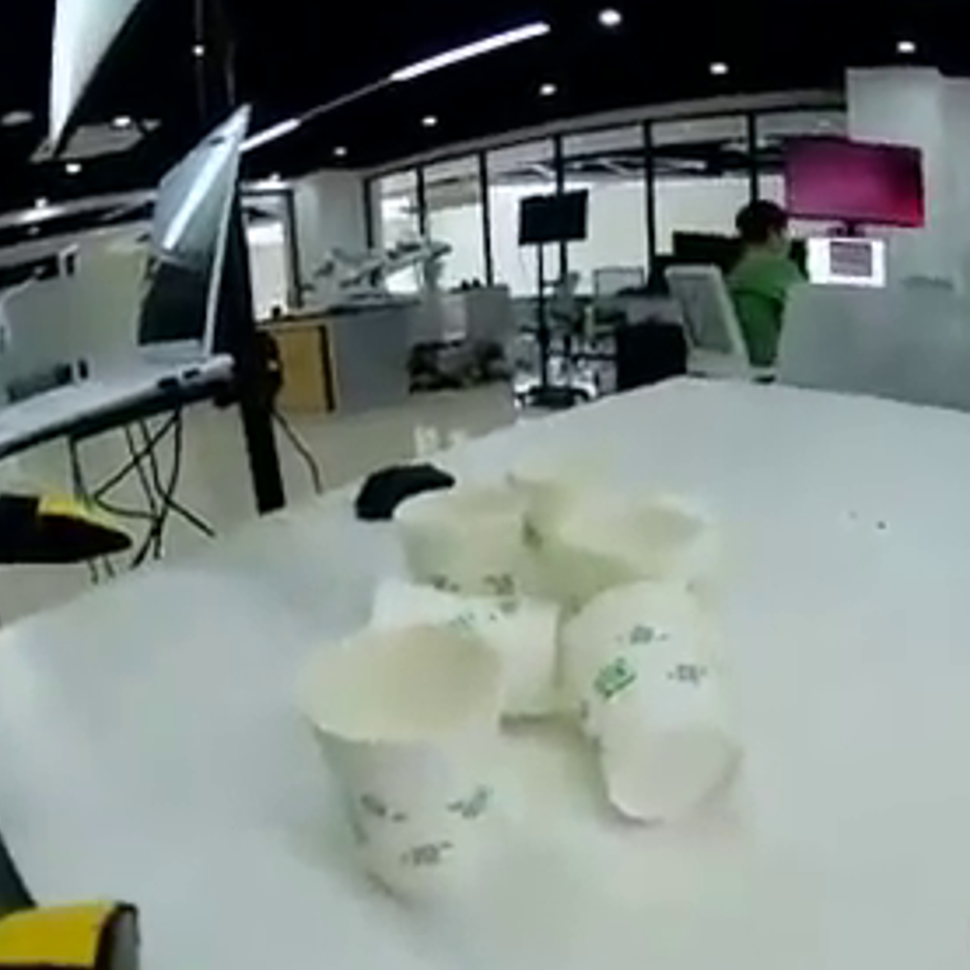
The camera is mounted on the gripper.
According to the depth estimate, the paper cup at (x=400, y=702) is 0.256 metres from the camera.
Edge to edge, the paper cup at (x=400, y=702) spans 0.055 metres.
